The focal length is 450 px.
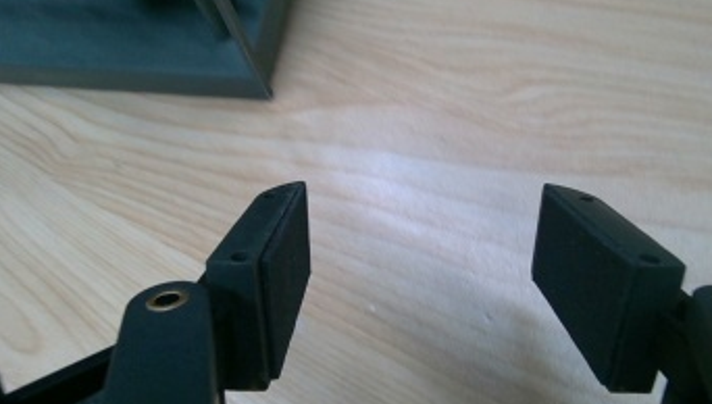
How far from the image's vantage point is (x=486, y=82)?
0.166m

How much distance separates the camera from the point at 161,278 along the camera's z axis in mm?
155

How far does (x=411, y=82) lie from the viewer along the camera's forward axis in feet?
0.570

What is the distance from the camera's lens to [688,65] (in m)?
0.150

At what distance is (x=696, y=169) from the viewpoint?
132mm

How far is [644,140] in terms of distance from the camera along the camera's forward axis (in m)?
0.140

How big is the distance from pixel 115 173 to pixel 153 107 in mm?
34

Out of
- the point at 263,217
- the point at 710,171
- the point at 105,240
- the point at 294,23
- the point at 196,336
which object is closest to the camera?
the point at 196,336

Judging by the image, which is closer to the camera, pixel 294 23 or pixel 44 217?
pixel 44 217

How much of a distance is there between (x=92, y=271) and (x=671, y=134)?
0.657 ft

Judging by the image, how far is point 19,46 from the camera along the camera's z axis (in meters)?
0.217

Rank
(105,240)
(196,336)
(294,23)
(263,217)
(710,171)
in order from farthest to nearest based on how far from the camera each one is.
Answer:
(294,23) → (105,240) → (710,171) → (263,217) → (196,336)

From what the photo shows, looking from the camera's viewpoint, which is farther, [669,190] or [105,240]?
[105,240]

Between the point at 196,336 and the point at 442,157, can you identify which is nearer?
the point at 196,336

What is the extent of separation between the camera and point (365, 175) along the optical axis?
157mm

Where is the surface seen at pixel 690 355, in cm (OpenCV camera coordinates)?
(5.0, 2.3, 6.4)

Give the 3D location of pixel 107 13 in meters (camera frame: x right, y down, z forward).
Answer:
(-0.108, -0.082, 0.203)

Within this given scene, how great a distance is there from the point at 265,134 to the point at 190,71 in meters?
0.041

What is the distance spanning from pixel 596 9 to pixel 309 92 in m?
0.119

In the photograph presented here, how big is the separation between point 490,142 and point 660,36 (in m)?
0.078

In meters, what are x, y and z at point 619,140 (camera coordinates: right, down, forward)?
(0.086, -0.020, 0.142)

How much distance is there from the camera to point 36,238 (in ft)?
0.579

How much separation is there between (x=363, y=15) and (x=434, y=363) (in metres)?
0.149
